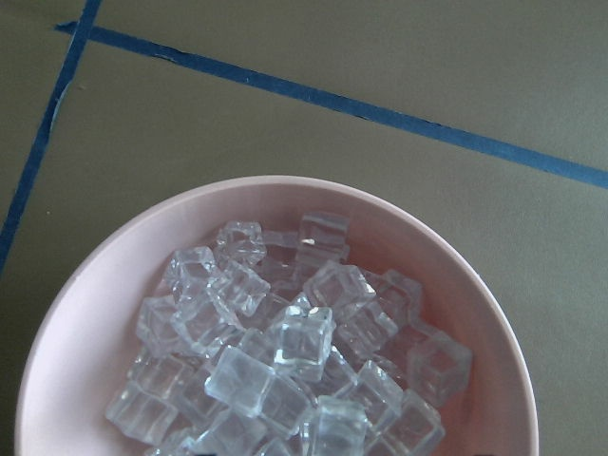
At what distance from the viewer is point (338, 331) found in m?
0.212

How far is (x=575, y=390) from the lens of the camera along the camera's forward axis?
26.2 centimetres

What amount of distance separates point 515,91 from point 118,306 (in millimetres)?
262

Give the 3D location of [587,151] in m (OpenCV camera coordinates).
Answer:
(0.176, -0.047, 0.272)

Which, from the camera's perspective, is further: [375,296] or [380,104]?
[380,104]

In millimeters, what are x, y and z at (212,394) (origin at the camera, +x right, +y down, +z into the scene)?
(-42, 77, 201)

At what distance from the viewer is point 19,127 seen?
286 mm

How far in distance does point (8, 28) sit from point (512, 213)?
350mm

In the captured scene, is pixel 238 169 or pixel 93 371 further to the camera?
pixel 238 169

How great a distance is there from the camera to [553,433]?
260mm

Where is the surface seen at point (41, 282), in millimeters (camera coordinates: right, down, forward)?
(-167, 35, 277)

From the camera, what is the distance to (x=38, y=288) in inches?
10.91

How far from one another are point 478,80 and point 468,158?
5.1 cm

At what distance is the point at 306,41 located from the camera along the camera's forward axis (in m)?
0.284

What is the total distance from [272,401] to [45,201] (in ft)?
0.642

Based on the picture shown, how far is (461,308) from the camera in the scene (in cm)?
19.3

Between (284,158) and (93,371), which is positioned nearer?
(93,371)

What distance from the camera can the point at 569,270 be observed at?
268 mm

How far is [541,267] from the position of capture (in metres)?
0.268

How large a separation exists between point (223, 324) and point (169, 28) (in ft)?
0.648

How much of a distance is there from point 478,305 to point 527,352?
4.63 inches
